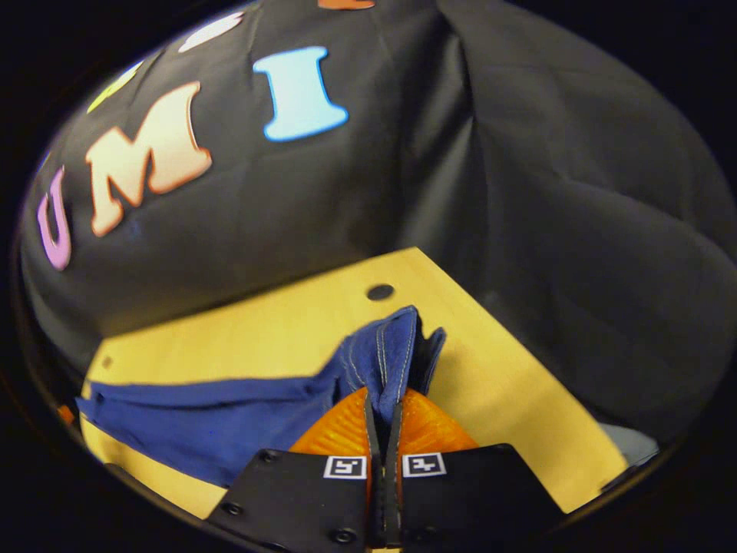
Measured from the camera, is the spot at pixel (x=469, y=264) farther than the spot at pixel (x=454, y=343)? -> yes
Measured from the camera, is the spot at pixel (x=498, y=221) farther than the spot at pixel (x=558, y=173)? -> yes
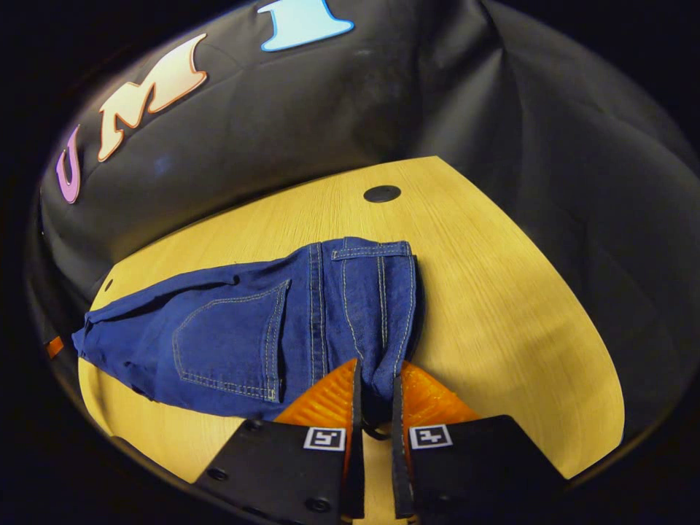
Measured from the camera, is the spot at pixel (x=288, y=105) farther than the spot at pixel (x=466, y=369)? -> yes
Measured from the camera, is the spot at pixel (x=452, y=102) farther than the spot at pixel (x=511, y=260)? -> yes
